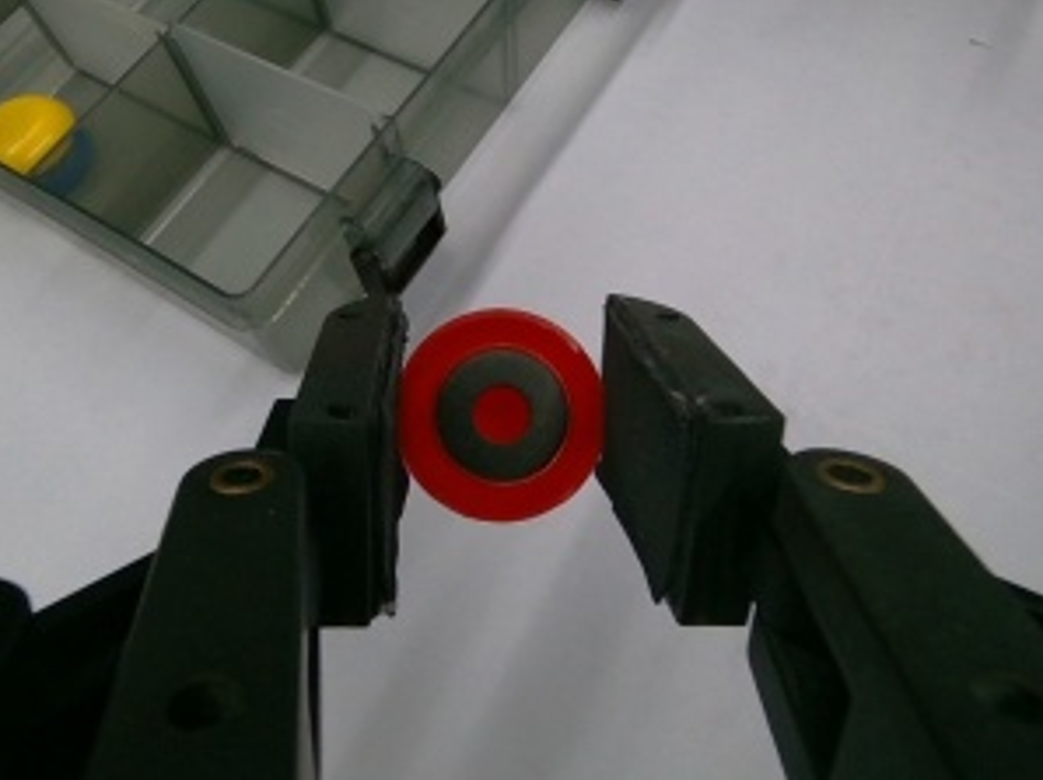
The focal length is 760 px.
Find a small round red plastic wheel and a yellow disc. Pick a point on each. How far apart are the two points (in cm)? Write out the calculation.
Small round red plastic wheel: at (498, 337), depth ≈ 9.4 cm
Yellow disc: at (26, 124), depth ≈ 20.5 cm
Difference across the image ≈ 13.6 cm
Depth difference = 20.5 − 9.4 = 11.1 cm
Straight-line distance = √(difference across the image² + depth difference²) = √(13.6² + 11.1²) = 17.6 cm
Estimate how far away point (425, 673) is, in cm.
15.4
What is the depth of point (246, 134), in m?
0.200
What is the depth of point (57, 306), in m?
0.201
